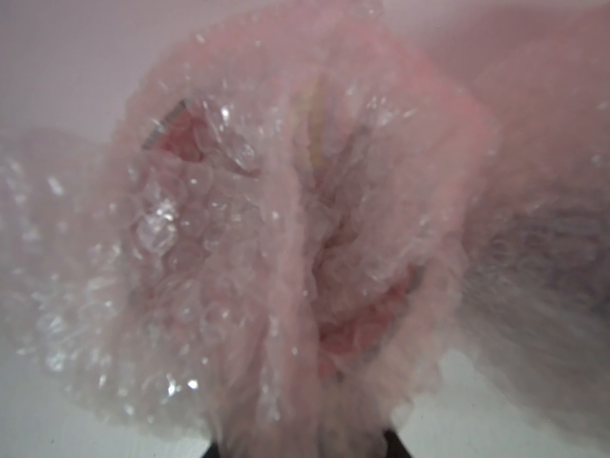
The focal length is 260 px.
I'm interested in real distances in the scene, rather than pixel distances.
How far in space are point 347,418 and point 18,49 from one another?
311 millimetres

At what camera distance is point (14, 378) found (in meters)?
0.15

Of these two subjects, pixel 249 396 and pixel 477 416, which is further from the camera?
pixel 477 416

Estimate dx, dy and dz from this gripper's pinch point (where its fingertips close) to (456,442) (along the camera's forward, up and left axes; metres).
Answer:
(0.039, -0.055, -0.078)

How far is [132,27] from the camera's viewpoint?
0.626 feet

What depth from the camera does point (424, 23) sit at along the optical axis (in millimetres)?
166

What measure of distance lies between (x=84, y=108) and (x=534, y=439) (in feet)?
1.08

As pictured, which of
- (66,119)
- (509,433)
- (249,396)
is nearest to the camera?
(249,396)

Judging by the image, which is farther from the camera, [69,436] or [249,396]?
[69,436]

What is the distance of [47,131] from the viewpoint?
178 millimetres

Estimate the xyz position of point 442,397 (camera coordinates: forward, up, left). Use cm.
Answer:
(13.8, -8.6, -7.6)

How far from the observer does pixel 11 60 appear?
0.20 m

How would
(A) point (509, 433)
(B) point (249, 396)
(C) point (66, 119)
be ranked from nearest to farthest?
(B) point (249, 396), (A) point (509, 433), (C) point (66, 119)

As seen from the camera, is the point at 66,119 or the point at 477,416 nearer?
the point at 477,416

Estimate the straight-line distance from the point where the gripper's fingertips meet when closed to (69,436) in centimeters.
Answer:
15.7

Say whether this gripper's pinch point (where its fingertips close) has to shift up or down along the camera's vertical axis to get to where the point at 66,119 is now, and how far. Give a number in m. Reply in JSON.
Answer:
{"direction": "up", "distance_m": 0.120}

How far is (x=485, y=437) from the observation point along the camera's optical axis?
0.436 feet

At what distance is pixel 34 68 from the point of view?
192 mm

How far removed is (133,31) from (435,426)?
0.31 meters

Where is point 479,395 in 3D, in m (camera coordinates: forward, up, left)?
(0.136, -0.084, -0.095)

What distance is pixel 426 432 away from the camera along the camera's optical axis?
13.6cm

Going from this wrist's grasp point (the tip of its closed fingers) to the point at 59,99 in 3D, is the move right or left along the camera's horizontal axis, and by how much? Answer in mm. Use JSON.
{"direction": "left", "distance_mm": 175}

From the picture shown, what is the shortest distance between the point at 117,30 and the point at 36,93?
0.07 m

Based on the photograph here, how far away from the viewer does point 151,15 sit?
0.19 metres

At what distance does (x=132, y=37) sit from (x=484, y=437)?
0.33 meters

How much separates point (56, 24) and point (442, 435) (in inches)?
14.35

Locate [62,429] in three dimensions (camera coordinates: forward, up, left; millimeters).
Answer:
(149, -106, 137)
